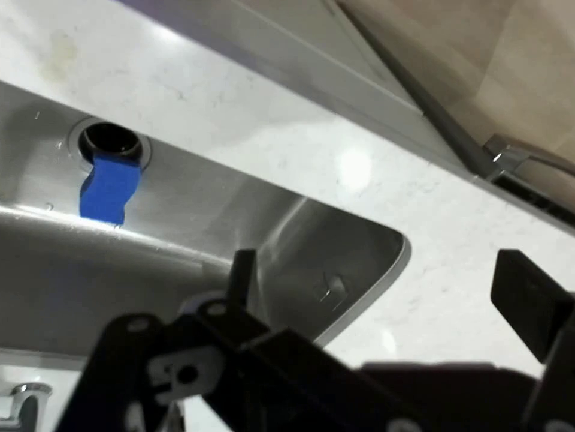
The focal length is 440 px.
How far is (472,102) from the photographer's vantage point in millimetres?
1729

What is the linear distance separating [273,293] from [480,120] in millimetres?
1343

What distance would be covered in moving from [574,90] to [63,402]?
2046 mm

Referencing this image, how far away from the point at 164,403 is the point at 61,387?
0.630m

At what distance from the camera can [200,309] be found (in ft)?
0.376

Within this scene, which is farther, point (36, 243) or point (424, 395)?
point (36, 243)

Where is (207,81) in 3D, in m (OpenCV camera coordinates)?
(-0.064, -0.109, 0.356)

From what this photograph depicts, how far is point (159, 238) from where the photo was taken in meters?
0.812

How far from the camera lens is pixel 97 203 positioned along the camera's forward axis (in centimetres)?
69.1

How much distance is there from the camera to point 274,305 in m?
0.872

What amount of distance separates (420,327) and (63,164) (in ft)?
2.072

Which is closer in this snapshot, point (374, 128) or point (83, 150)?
point (374, 128)

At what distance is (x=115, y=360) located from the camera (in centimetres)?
9.5

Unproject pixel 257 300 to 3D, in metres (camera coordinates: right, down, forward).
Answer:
(-0.059, 0.164, 0.858)

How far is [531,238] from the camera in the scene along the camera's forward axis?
2.067 feet

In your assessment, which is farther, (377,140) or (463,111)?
(463,111)

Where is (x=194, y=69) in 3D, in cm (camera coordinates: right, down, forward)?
(-7.3, -11.5, 34.8)

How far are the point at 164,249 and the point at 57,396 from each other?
11.34 inches

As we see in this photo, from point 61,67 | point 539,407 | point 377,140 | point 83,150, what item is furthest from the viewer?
point 83,150

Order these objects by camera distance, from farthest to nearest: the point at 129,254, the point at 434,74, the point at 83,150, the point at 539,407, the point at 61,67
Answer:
the point at 434,74, the point at 129,254, the point at 83,150, the point at 61,67, the point at 539,407

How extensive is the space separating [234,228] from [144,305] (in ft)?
0.695

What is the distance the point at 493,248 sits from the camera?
627 millimetres

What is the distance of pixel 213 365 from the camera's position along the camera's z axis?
0.116 m
